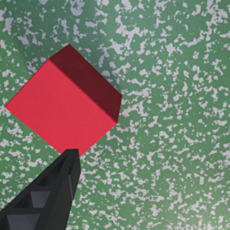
| the block lateral side vs the fingertips | left |
| the block approach-axis distance ahead of gripper | 0.067 metres |
